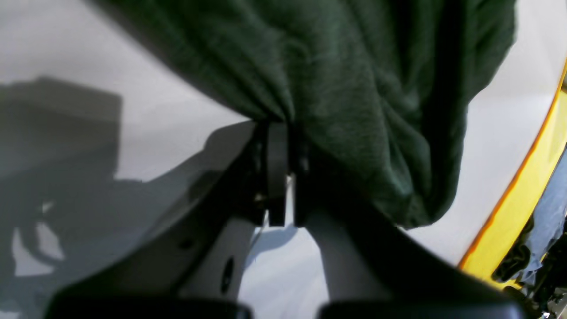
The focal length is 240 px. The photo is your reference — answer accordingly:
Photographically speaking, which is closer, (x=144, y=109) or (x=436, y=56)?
(x=144, y=109)

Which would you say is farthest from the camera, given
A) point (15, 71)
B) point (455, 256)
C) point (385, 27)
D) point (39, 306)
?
point (455, 256)

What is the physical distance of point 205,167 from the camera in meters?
0.098

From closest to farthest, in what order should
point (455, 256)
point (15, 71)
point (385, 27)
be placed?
point (15, 71), point (385, 27), point (455, 256)

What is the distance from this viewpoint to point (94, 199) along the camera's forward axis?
8.1 cm

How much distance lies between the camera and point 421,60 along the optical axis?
0.135 meters

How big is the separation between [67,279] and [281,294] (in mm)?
112

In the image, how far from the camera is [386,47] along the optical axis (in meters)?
0.121

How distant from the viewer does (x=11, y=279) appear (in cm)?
7.7

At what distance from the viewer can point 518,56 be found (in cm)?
20.8

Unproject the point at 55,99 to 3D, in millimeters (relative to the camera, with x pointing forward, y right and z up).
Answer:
(67, -64, 17)

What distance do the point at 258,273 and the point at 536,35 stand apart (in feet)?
1.015

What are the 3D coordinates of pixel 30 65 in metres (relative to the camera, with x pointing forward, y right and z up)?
(0.062, -0.066, 0.024)

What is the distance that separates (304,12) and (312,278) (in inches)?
6.23

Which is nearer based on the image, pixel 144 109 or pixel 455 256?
pixel 144 109

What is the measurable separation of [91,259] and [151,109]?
59mm

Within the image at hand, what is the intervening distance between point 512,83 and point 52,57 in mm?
319

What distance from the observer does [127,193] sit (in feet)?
0.282

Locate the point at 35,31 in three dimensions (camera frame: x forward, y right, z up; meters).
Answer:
(0.060, -0.063, 0.032)

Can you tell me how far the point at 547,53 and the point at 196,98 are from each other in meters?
0.349

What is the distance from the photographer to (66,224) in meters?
0.079

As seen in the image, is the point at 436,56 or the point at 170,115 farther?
the point at 436,56

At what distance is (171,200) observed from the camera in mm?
95
